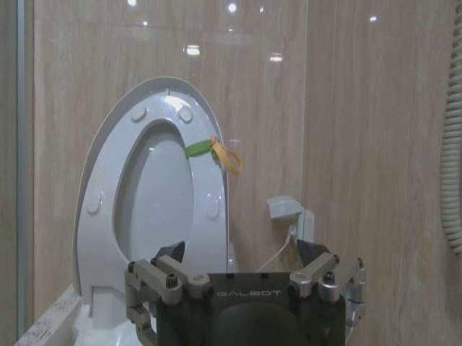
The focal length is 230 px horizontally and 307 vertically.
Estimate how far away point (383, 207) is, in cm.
44.2
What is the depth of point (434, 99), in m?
0.338
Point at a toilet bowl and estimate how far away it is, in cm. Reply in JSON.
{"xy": [148, 197], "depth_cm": 64.7}
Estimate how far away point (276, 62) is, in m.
0.914
